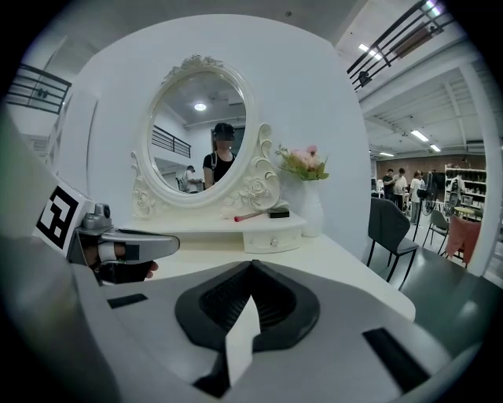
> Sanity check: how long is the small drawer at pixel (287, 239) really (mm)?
167 millimetres
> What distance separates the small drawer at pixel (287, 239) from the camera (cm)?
32.0 centimetres
